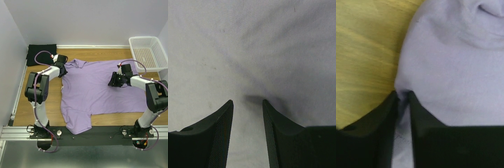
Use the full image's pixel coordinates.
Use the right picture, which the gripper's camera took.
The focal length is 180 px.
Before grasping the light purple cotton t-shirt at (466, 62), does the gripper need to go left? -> no
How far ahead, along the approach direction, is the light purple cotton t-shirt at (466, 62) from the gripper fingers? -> about 2 centimeters
